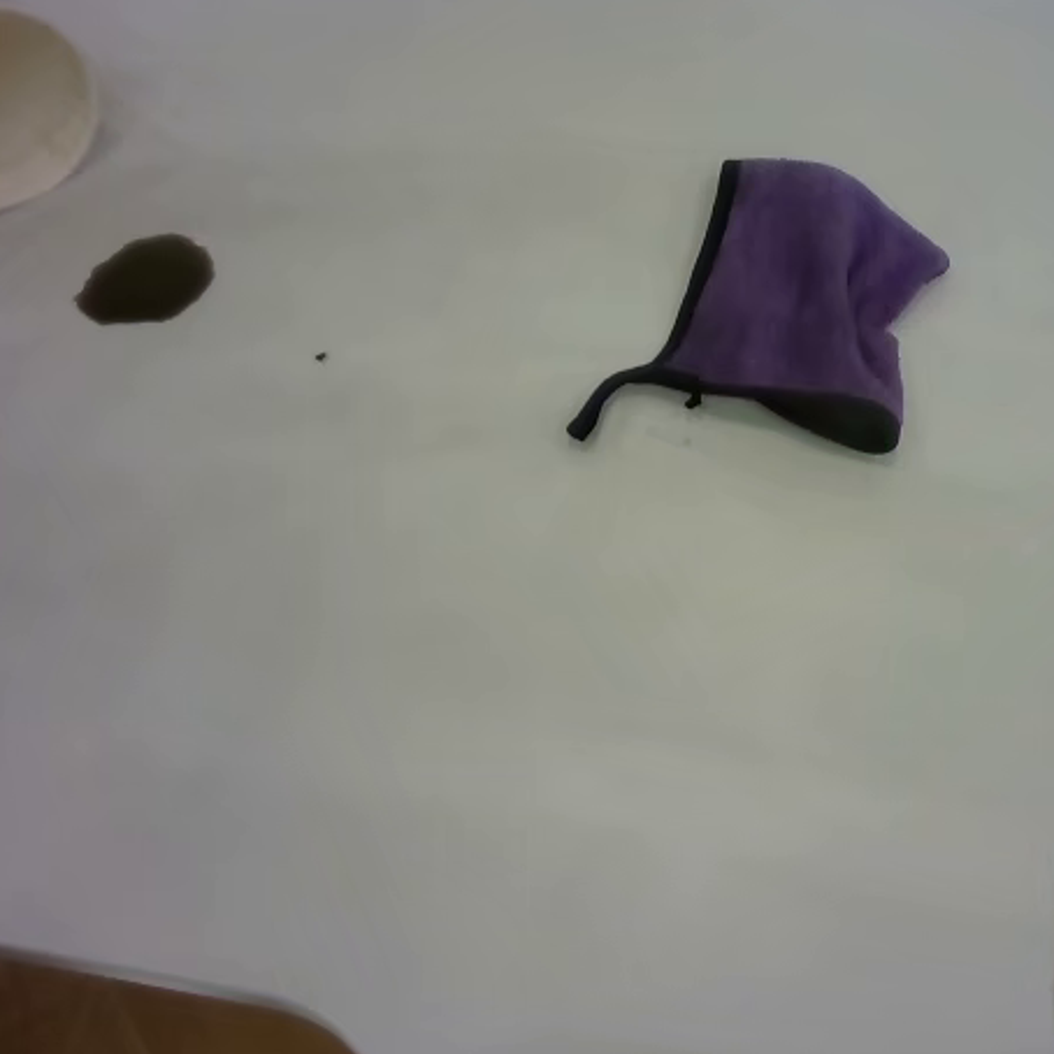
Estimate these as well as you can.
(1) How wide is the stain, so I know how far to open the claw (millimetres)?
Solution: 52
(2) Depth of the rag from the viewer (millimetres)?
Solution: 570
